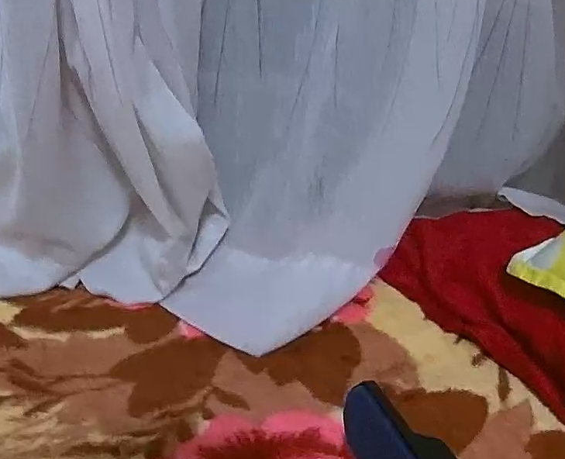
farther from lens, the spot at pixel x=42, y=81 or the spot at pixel x=301, y=126 = spot at pixel x=301, y=126
sensor-to-red cloth at x=535, y=344 distance (inches) = 14.9
nearest pick (the spot at pixel x=497, y=159, the spot at pixel x=194, y=180) = spot at pixel x=194, y=180
straight-line distance the spot at pixel x=194, y=180 to the red cloth at x=535, y=344 (inches) = 13.3
distance from camera to the spot at pixel x=223, y=453 (inches) = 10.7
d(the spot at pixel x=280, y=208, the spot at pixel x=42, y=81) (inches) = 9.6
the spot at pixel x=280, y=208 distance from viewpoint (inches) = 17.8
depth of the spot at pixel x=532, y=249 (inches) = 16.8
